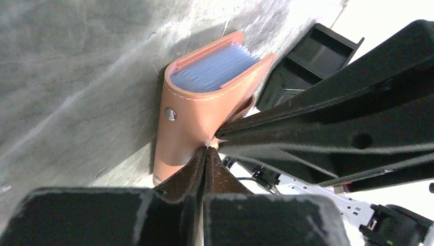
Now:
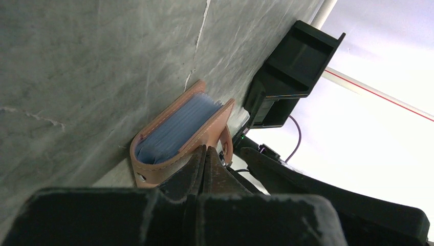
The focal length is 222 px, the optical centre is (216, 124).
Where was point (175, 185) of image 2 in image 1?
on the gripper
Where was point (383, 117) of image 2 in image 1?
hidden
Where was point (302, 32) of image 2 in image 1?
[322, 32]
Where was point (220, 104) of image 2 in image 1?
[259, 58]
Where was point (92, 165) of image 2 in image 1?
[124, 74]
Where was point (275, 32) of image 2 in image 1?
[300, 23]
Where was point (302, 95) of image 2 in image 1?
hidden
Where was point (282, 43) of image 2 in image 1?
[301, 42]
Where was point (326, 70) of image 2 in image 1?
hidden
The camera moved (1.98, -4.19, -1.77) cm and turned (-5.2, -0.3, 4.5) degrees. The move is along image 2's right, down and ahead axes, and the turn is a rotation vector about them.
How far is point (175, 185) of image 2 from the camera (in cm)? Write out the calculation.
In image 1: it moves with the camera, so can't triangulate
Depth by eye ≈ 8.2 cm
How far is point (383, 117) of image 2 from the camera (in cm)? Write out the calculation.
In image 1: hidden, so can't triangulate
Depth by eye ≈ 66.2 cm
